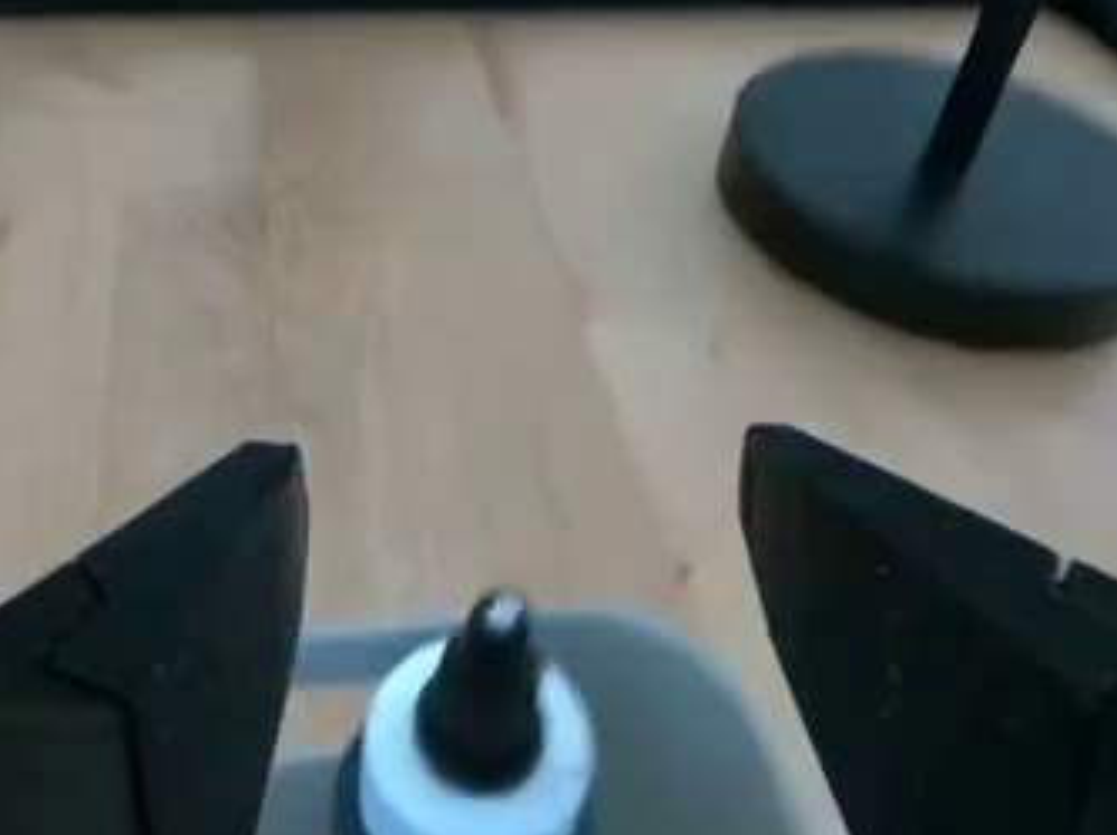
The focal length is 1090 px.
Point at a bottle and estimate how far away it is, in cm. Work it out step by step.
Location: (467, 772)
Opposite edges: (360, 734), (592, 734)
Span in pixels = 592 - 360 = 232 px
Real span ≈ 2.7 cm
Distance from the camera = focal length × real span / span in pixels = 1090 × 2.7 / 232 = 12.7 cm
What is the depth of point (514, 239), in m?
0.363
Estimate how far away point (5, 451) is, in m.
0.280
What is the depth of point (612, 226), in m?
0.371
